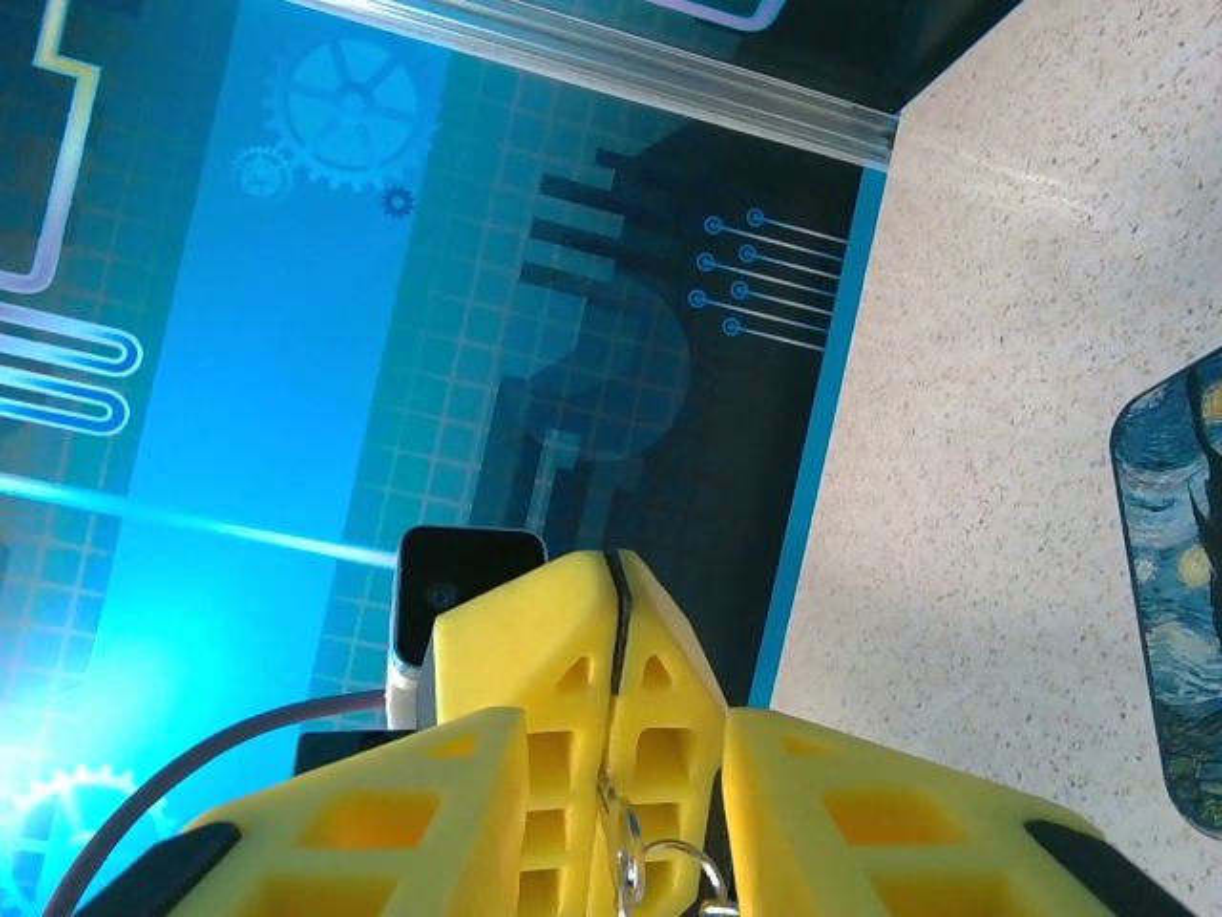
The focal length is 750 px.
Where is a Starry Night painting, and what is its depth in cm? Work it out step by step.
Location: (1169, 434)
Edges: (1166, 383), (1166, 780)
Apparent size = 780 - 383 = 397 px
Real size ~ 11.5 cm
Distance = focal length * real size / apparent size = 750 * 11.5 / 397 = 21.7 cm
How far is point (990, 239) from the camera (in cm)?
47.7
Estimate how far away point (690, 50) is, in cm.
67.9
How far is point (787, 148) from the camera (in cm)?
73.1
